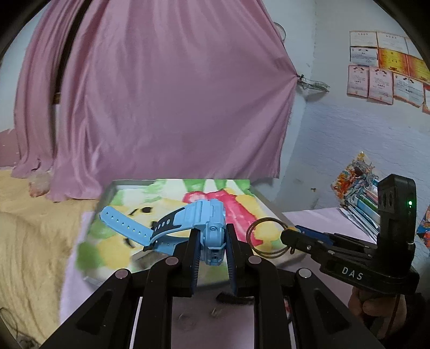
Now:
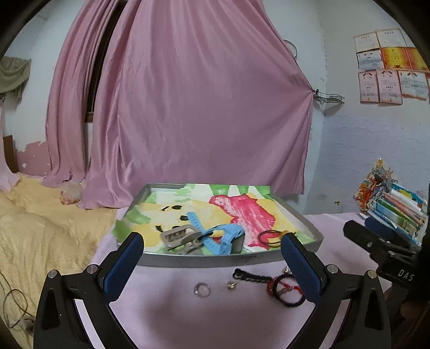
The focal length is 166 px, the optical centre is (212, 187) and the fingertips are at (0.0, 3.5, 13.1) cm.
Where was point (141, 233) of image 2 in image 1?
[107, 252]
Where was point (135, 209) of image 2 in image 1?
[99, 219]
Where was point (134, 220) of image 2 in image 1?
[99, 234]
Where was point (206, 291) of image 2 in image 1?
[190, 323]
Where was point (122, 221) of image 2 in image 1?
[86, 239]
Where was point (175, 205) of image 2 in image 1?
[145, 206]
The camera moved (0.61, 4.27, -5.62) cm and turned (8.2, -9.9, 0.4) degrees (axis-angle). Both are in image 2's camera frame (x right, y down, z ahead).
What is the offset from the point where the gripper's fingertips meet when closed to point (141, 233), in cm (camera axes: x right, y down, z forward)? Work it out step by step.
Same point in image 1: (107, 252)
Lens distortion: too large to triangulate
Depth by eye ≈ 25.4 cm
Right of the camera ≈ -12.1 cm
Down from the camera ≈ 7.8 cm
Offset = (right, down, depth) - fingertips = (-12.1, 7.8, 25.4) - (0.0, 3.5, 13.1) = (-12.1, 4.3, 12.3) cm
Between the fingers? no
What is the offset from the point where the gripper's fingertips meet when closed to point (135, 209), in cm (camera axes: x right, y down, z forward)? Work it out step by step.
Same point in image 1: (99, 219)
Lens distortion: too large to triangulate
Depth by eye ≈ 29.9 cm
Right of the camera ≈ -15.1 cm
Down from the camera ≈ 4.4 cm
Offset = (right, down, depth) - fingertips = (-15.1, 4.4, 29.9) - (0.0, 3.5, 13.1) = (-15.1, 0.9, 16.8) cm
Between the fingers? no
